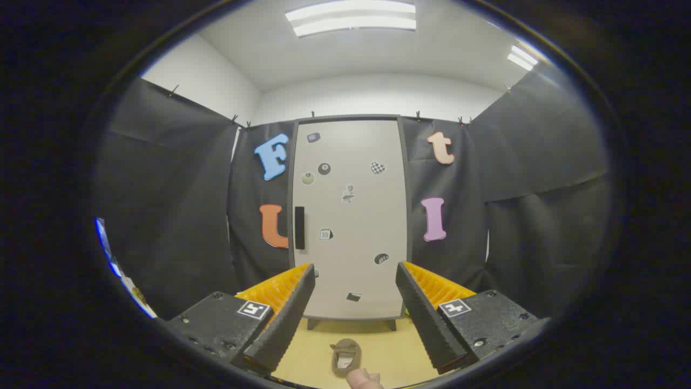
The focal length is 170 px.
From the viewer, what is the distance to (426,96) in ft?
4.625

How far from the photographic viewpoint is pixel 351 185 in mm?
555

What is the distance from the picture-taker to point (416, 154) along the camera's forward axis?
44.03 inches

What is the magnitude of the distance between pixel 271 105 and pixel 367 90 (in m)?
1.122

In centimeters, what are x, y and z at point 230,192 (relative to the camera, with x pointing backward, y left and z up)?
(-115.1, 95.8, 4.5)

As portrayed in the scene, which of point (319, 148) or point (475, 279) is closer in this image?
point (319, 148)

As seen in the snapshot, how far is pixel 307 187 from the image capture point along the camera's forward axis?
22.08 inches

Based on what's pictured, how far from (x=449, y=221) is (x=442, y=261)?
0.326 m

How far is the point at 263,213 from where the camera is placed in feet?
3.799

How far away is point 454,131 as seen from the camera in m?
1.086

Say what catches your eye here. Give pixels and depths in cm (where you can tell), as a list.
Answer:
- dark upright handle (299, 228)
- small brown shoe (345, 357)
- tan floor (399, 351)
- shoe cabinet (350, 216): 54.1 cm

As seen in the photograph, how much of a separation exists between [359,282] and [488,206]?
99.8 cm

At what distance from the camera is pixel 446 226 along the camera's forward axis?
1.042 meters

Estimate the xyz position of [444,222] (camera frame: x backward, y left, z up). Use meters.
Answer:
(-1.050, -0.635, -0.201)

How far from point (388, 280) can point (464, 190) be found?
92.0 centimetres

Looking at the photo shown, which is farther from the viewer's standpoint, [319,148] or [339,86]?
[339,86]

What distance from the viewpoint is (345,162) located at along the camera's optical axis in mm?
567

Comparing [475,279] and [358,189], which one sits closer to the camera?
[358,189]
